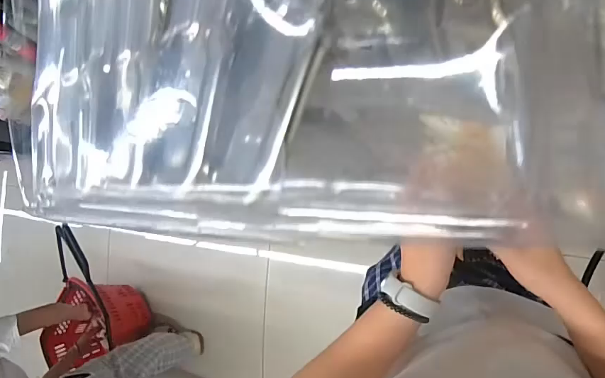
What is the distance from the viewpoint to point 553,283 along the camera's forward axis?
1.153 ft

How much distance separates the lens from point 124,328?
1.45 meters

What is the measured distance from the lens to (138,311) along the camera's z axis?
156.9 centimetres

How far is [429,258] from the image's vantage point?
34.9 centimetres

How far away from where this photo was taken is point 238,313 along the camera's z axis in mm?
1639
